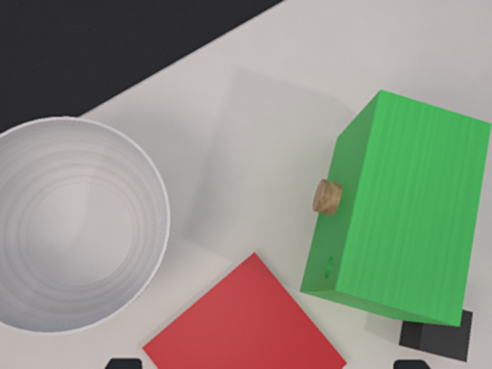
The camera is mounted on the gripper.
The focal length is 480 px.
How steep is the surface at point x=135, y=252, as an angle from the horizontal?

Roughly 46°.

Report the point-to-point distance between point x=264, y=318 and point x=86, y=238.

Roughly 3.9 inches.

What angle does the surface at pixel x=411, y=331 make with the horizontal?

Roughly 90°.

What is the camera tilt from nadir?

Roughly 14°.

